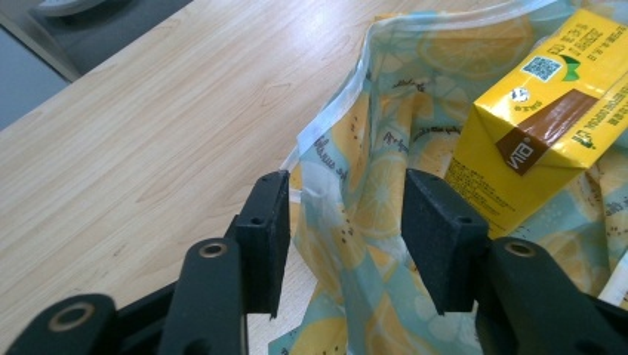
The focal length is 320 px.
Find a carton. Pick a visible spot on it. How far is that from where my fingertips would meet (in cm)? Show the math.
Where the fingertips would meet: at (341, 198), depth ≈ 11.4 cm
Carton: at (545, 122), depth ≈ 10.6 cm
Ahead = object depth - fingertip depth = 10.6 - 11.4 = -0.8 cm
Right of the fingertips ≈ 6.8 cm
Down from the fingertips ≈ -2.6 cm
Distance = √(ahead² + right² + down²) = √((-0.8)² + 6.8² + (-2.6)²) = 7.3 cm
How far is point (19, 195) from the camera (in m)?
0.277
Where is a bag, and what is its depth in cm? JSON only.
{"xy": [437, 56], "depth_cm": 16.7}
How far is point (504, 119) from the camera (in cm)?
11.0
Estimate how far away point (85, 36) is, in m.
1.435
